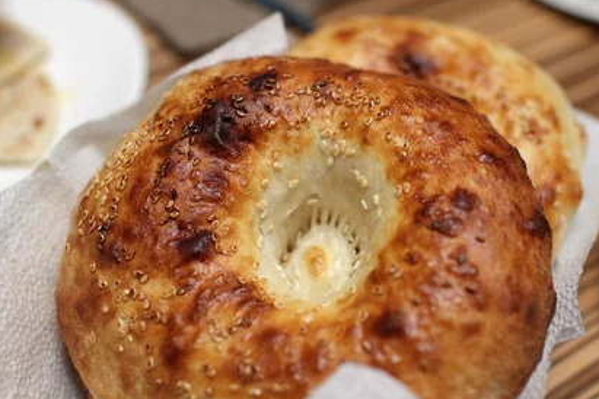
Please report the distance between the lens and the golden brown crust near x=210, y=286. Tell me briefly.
Close to 445 mm.
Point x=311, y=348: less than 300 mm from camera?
no
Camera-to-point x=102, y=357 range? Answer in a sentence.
Its depth is about 452 mm.
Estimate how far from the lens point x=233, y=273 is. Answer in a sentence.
I'd estimate 448 mm.
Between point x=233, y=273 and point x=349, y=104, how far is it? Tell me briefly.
Estimated: 79 mm.
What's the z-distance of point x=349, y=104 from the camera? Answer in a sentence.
I'd say 469 mm.
